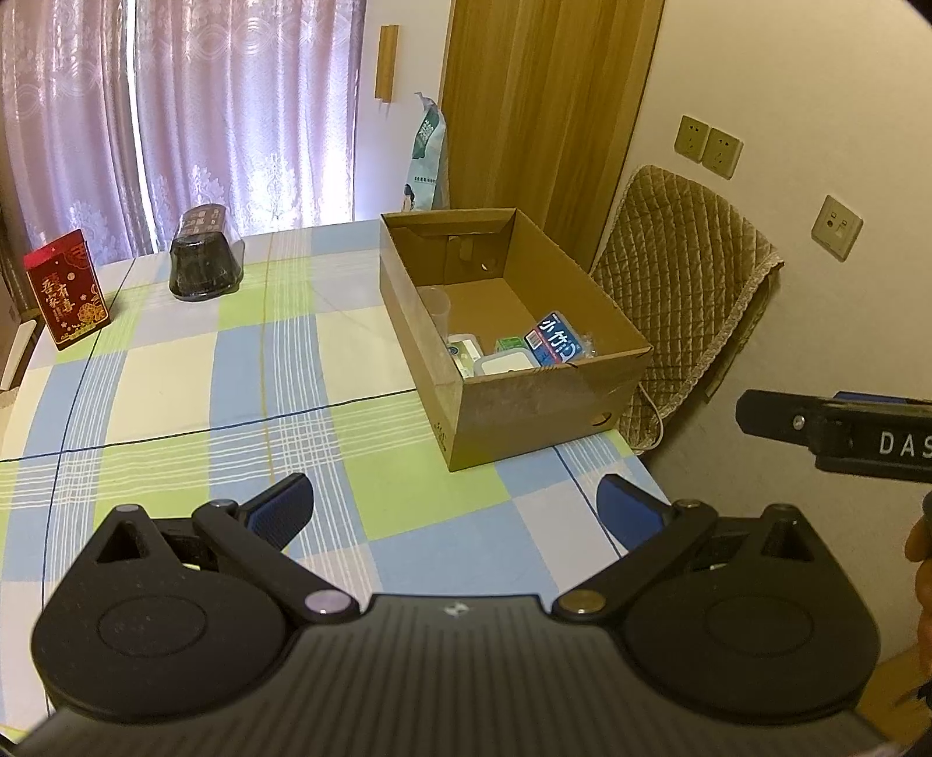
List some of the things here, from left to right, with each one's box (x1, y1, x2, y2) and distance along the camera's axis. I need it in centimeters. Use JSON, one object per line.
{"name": "light purple curtain", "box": [136, 0, 365, 249], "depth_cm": 118.7}
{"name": "black plastic container", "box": [169, 204, 245, 302], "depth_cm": 56.6}
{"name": "brown cardboard box", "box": [380, 209, 652, 471], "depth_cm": 70.6}
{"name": "white green plastic bag", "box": [402, 92, 449, 211], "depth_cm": 64.5}
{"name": "clear plastic cup", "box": [417, 286, 451, 343], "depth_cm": 47.0}
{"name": "white plastic container", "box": [473, 348, 539, 376], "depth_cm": 44.7}
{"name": "blue packaged item", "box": [524, 312, 586, 366], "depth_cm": 46.6}
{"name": "brown quilted chair", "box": [592, 165, 783, 451], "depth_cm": 77.2}
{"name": "beige wall socket", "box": [674, 115, 709, 162], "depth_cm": 75.1}
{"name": "beige wall socket", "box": [702, 129, 743, 179], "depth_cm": 68.4}

